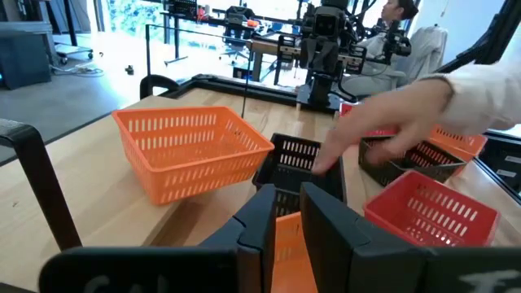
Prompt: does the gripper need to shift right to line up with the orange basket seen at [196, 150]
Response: nope

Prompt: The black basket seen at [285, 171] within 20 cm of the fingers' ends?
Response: nope

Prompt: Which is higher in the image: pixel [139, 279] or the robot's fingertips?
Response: the robot's fingertips

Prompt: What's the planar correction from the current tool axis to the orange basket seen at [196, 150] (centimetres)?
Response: 11.9 cm to the left; 9.4 cm down

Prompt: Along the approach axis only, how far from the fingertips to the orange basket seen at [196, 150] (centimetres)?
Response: 30.5 cm

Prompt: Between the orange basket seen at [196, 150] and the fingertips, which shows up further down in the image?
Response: the fingertips

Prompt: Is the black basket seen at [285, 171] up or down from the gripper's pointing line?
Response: down

